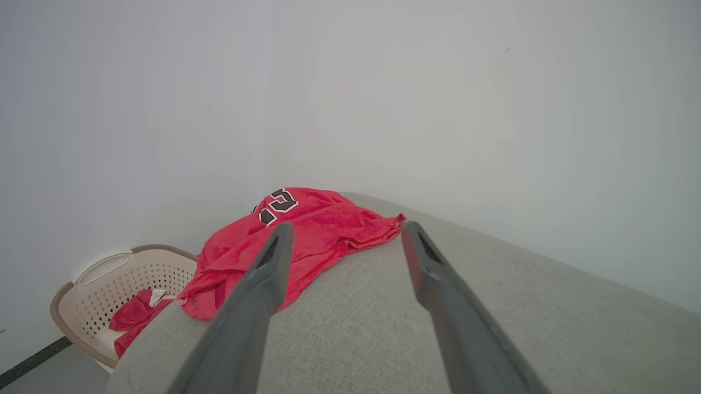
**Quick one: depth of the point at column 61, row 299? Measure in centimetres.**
46.8 centimetres

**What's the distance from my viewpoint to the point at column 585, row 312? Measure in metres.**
0.347 metres

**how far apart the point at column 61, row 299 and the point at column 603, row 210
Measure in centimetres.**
110.1 centimetres

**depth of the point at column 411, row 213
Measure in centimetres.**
54.8 centimetres

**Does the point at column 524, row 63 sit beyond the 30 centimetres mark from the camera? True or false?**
true

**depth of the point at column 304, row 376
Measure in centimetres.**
24.1 centimetres

